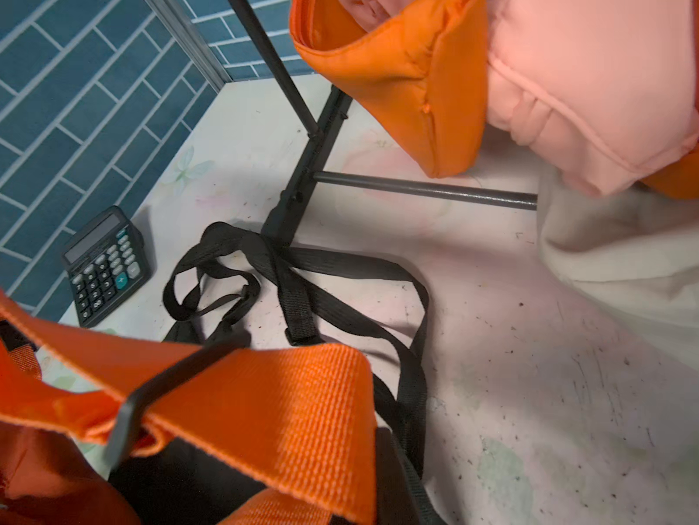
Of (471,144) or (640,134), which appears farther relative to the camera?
(471,144)

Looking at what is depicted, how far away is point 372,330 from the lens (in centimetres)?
26.9

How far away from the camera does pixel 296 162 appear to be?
0.43m

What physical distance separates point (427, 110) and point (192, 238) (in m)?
0.40

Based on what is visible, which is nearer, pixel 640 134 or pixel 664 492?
pixel 640 134

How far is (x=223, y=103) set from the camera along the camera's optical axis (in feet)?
1.99

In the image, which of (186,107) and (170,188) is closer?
(170,188)

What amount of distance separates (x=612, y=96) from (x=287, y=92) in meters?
0.32

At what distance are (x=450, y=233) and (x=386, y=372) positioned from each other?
0.14m

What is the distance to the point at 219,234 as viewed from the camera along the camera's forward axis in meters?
0.36

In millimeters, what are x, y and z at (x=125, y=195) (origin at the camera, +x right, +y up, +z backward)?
(-411, 113, -572)

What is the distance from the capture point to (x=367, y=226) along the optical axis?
0.33 metres

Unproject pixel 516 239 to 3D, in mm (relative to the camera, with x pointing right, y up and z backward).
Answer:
(153, 20, -261)

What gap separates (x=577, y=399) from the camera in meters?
0.19

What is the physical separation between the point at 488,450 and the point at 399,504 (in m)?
0.18

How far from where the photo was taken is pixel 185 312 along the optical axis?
1.135 feet

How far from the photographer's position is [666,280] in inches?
5.35
